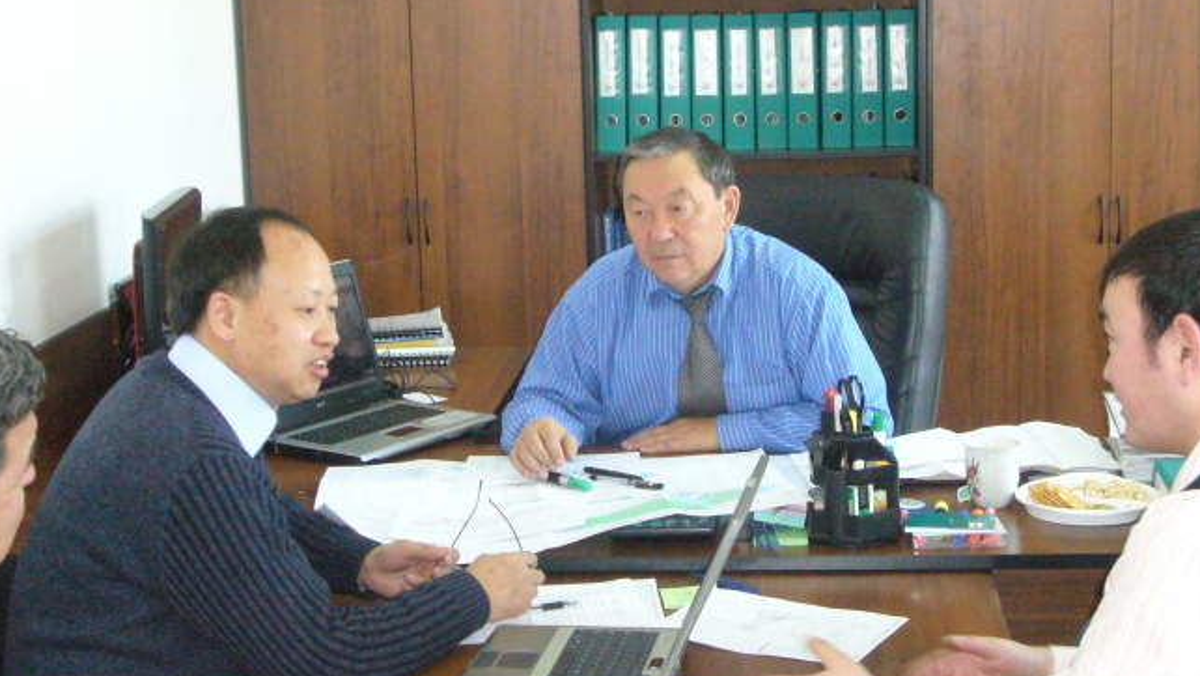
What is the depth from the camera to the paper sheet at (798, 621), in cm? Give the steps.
Edge pixels: (701, 613), (883, 642)
Actual size parallel to the image plane ≈ 24.2 cm
Size in pixels = sqrt((883 - 701)^2 + (642 - 613)^2) = 184 px
Focal length ≈ 2090 px
Depth = focal length * actual size / size in pixels = 2090 * 24.2 / 184 = 274.9 cm
